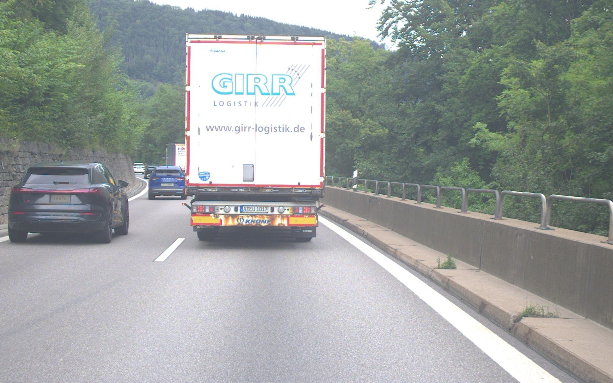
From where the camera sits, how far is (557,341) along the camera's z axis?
8.98m

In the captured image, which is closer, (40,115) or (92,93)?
(40,115)

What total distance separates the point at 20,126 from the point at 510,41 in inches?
1236

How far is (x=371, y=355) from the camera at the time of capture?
9199 millimetres

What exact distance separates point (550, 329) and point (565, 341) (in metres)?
0.51

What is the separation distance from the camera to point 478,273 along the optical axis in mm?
14914

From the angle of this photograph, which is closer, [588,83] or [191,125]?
[191,125]

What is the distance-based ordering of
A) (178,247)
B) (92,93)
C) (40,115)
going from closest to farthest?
(178,247)
(40,115)
(92,93)

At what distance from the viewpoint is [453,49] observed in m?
57.2

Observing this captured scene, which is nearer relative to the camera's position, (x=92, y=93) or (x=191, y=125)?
(x=191, y=125)

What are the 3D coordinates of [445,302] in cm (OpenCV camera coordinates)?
(164, 133, 1270)

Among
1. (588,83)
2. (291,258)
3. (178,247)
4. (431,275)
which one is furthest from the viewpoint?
(588,83)

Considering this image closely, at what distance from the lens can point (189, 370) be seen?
8386 millimetres

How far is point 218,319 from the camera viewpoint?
36.5ft

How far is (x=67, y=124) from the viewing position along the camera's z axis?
3829cm

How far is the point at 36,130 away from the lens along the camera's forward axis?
32.4 m

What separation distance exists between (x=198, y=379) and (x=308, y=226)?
11584 millimetres

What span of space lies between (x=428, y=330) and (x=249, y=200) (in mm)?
12737

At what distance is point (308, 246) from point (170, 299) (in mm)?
8934

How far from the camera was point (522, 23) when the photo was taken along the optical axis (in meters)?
52.9

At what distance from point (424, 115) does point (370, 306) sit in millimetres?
46665

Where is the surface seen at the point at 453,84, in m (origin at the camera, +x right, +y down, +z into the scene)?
(7.31, -5.02, 53.53)

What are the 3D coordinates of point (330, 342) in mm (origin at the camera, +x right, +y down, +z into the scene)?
(234, 1371, 9735)
